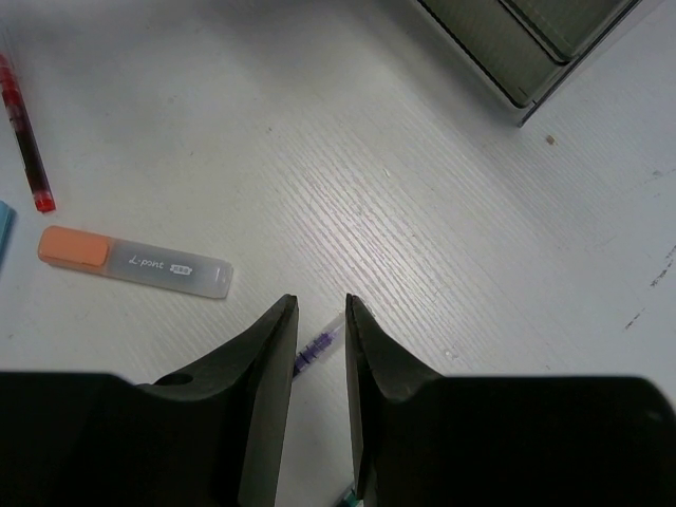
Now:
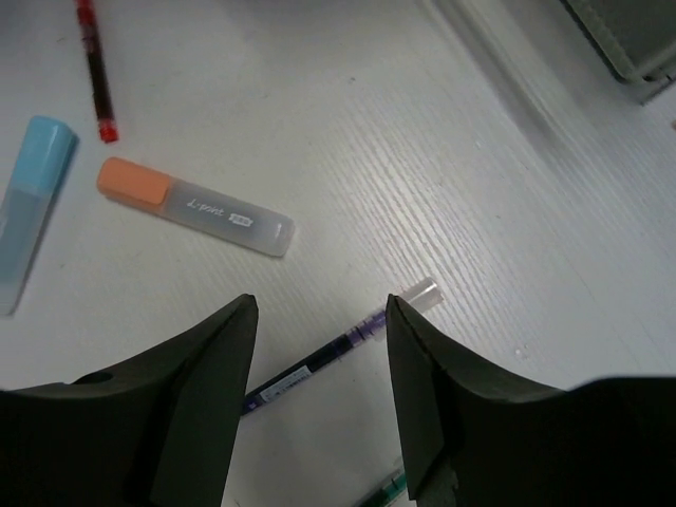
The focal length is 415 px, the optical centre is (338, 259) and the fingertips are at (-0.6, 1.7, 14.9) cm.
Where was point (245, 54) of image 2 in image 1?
[170, 117]
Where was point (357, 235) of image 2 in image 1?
[291, 268]
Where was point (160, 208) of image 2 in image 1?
[102, 268]
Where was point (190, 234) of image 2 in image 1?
[135, 289]
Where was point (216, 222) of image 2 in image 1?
[158, 274]
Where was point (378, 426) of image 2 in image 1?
[333, 441]
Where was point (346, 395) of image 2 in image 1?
[300, 417]
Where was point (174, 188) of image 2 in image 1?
[115, 248]
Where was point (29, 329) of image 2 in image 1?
out of view
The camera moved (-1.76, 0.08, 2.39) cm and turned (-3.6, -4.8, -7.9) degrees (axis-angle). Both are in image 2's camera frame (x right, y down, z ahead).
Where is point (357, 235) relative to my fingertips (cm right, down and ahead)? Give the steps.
Match in image 1: (291, 268)
Lens distortion: small
Corrected for the turn = (291, 268) rotated by (3.6, 4.8, 7.9) degrees = (327, 238)
Disparity in x = 327 - 357 = -30 px
Pixels from centre = 327 - 338 = -11 px
Depth = (focal length × move right - pixels from centre × move ahead) / disparity = (415 × (-1.76) - (-11) × 2.39) / (-30) = (-730.4 - (-26.29)) / (-30) = -704.11 / (-30) = 23.5 cm
Right of the camera = (x - centre x) × depth / focal length = (357 - 338) × 23.5 / 415 = 1.1 cm
Down from the camera = (y - centre y) × depth / focal length = (235 - 259) × 23.5 / 415 = -1.4 cm
Offset = (right, down, depth) - fingertips = (1.1, -1.4, 23.5) - (-0.6, 1.7, 14.9) = (1.7, -3.1, 8.6) cm
Would the fingertips close on that exact spot? no
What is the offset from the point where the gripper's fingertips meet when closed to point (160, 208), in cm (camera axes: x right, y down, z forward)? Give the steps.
Match in image 1: (102, 268)
Lens distortion: small
Corrected for the turn = (102, 268) rotated by (3.6, 4.8, 7.9) degrees = (148, 213)
Disparity in x = 148 - 160 = -12 px
Pixels from centre = 148 - 338 = -190 px
Depth = (focal length × move right - pixels from centre × move ahead) / disparity = (415 × (-1.76) - (-190) × 2.39) / (-12) = (-730.4 - (-454.1)) / (-12) = -276.3 / (-12) = 23.0 cm
Right of the camera ≈ -10.0 cm
Down from the camera ≈ -2.9 cm
Offset = (right, down, depth) - fingertips = (-10.0, -2.9, 23.0) - (-0.6, 1.7, 14.9) = (-9.4, -4.6, 8.1) cm
Would the fingertips close on that exact spot? no
